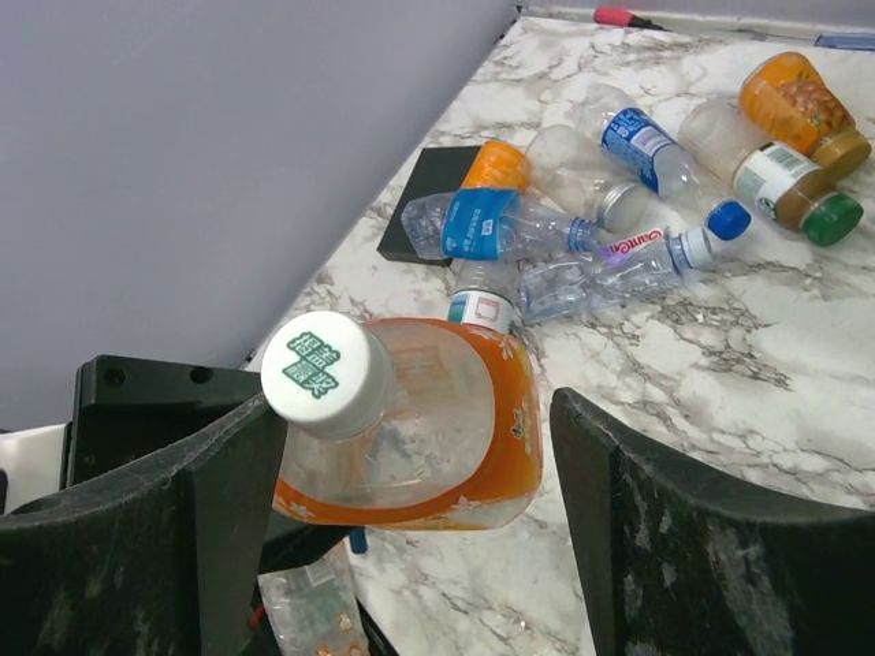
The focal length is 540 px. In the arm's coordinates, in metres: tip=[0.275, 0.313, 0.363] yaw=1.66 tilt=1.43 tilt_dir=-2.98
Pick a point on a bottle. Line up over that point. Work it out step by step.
Bottle: pixel (412, 413)
Where the gripper would land: (420, 402)
Offset right in the image ~ -0.007 m
Offset up in the image ~ 0.002 m
Image right, in the arm's axes = (cos(yaw), sin(yaw)) = (cos(1.66), sin(1.66)) = (-0.089, 0.996)
Image up, in the arm's axes = (-sin(yaw), cos(yaw)) = (-0.996, -0.089)
Move = offset right * image right + offset up * image up = -0.007 * (-0.089, 0.996) + 0.002 * (-0.996, -0.089) = (-0.001, -0.007) m
Target = tip + move = (0.275, 0.313) + (-0.001, -0.007) = (0.274, 0.306) m
Distance to move = sqrt((-0.001)**2 + (-0.007)**2) = 0.007 m
Lined up before moving (within 0.02 m)? 0.007 < 0.02, so yes
